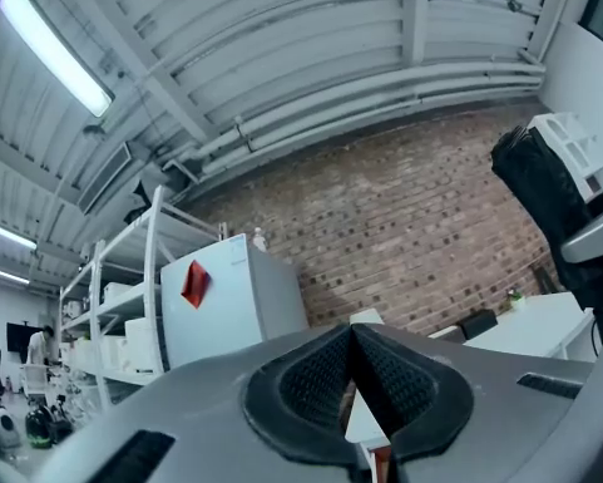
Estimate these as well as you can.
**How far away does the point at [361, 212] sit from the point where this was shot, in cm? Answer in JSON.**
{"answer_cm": 121.0}

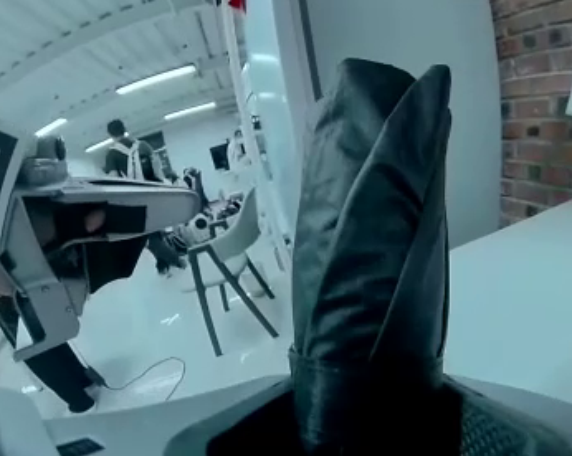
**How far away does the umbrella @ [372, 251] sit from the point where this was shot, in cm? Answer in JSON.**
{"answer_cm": 6.6}

